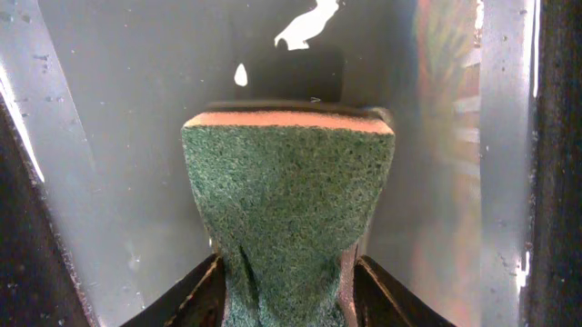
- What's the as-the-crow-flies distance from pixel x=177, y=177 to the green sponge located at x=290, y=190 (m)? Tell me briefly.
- 0.047 meters
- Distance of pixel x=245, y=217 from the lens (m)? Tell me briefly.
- Approximately 0.076 meters.
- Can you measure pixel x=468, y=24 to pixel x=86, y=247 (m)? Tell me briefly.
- Just about 0.148 meters.
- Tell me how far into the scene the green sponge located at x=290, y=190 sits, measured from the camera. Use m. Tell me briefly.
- About 0.073 meters.
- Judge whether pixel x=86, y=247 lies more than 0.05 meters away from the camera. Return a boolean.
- true
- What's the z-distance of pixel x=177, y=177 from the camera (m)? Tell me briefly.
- Depth: 0.100 meters.
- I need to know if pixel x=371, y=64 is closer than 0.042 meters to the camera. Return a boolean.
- false
